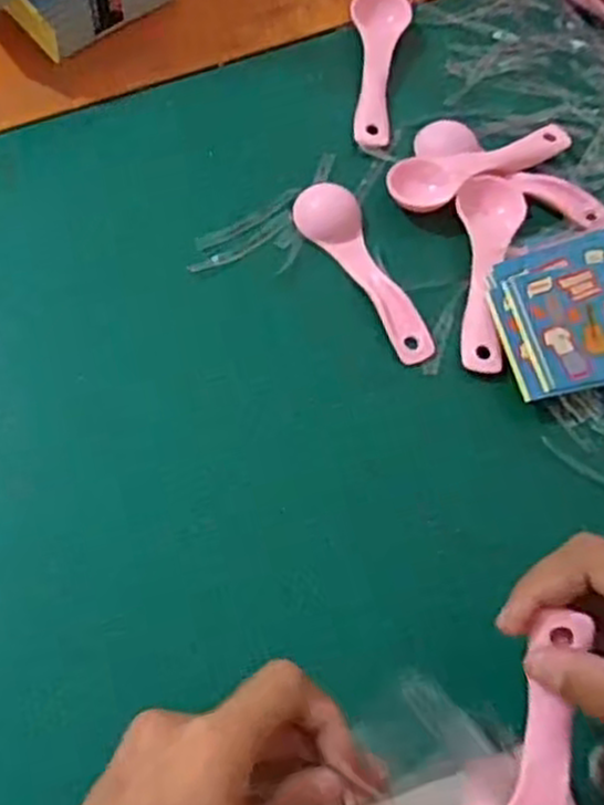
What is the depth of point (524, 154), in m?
0.446
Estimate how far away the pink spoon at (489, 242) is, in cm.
42.6
